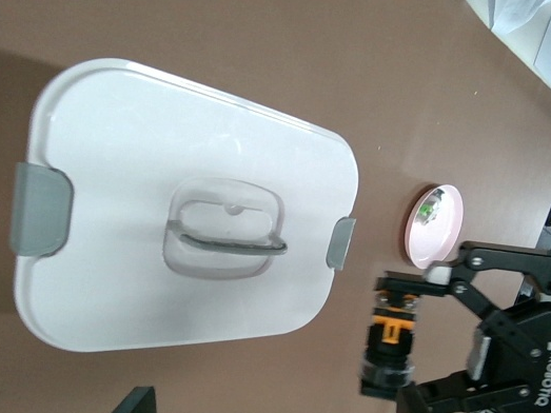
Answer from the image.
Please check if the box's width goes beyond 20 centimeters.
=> Yes.
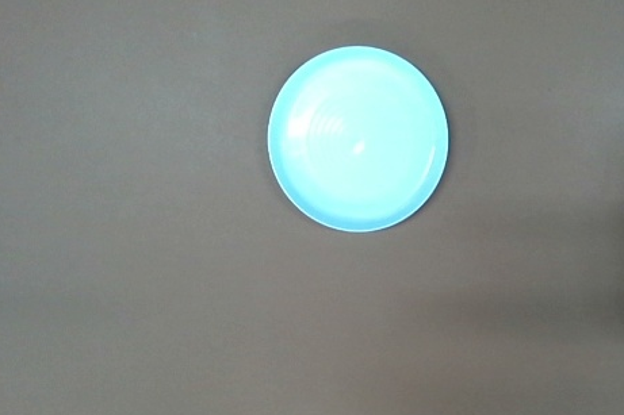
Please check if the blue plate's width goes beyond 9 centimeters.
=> Yes.
